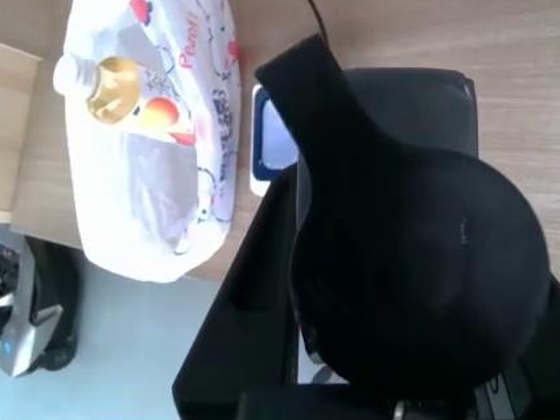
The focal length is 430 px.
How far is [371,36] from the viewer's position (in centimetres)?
42.0

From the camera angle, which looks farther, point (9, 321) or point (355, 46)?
point (9, 321)

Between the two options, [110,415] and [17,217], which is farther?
[110,415]

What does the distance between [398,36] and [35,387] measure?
2408 mm

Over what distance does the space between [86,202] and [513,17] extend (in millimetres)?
469

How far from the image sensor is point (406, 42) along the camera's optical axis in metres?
0.395

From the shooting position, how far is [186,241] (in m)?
0.462

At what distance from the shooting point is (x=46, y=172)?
0.794 m

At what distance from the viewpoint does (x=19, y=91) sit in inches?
33.43

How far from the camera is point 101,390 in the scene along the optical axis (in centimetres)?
187.5

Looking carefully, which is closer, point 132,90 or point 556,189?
point 556,189

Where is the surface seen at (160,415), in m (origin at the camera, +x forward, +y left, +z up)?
(1.636, 0.427, -0.746)

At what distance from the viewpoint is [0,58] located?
82.0cm

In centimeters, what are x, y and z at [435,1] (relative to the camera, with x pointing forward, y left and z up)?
(38.0, -14.4, 19.4)

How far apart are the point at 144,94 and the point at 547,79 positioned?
14.38 inches

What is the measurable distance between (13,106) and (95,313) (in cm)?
133.3

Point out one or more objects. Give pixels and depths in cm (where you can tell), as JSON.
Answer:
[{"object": "dark pack", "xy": [415, 255]}, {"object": "scanner", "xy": [268, 143], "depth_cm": 41.1}]

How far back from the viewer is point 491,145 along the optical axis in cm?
33.5
